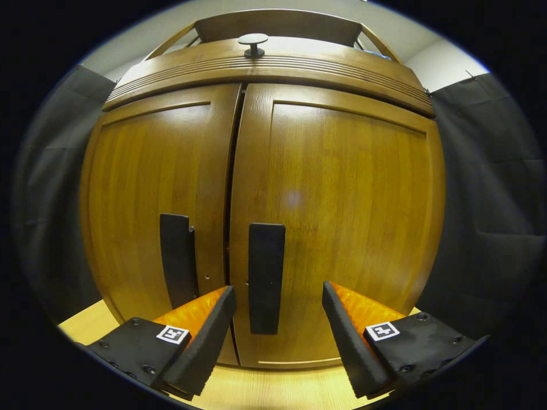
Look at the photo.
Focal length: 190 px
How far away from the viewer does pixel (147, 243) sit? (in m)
The camera is 0.188 m from pixel (147, 243).

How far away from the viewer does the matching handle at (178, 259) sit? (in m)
The camera is 0.148 m from the matching handle at (178, 259).

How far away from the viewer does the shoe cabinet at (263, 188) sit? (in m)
The camera is 0.185 m from the shoe cabinet at (263, 188).

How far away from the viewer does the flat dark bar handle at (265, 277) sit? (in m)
The camera is 0.154 m from the flat dark bar handle at (265, 277).

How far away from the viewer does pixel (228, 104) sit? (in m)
The camera is 0.182 m from pixel (228, 104).

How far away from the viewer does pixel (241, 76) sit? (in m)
The camera is 0.179 m from pixel (241, 76).

